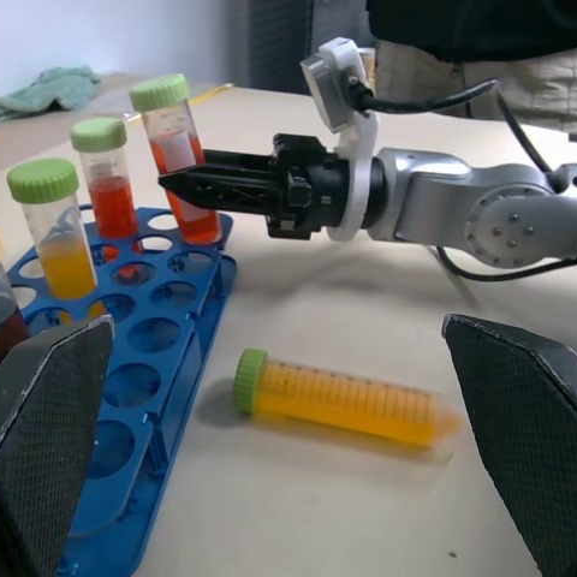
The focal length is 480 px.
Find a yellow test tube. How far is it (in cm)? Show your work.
Position in the image: (273, 387)
Edges: (236, 377), (459, 427)
Span in pixels = sqrt((459 - 236)**2 + (427 - 377)**2) = 229 px
Physical span ~ 11.3 cm
Depth = focal length * physical span / span in pixels = 480 * 11.3 / 229 = 23.7 cm
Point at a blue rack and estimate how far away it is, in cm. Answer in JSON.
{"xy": [164, 297], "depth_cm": 28.0}
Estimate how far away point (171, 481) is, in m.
0.231
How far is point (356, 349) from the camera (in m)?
0.292
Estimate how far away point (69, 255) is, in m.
0.256
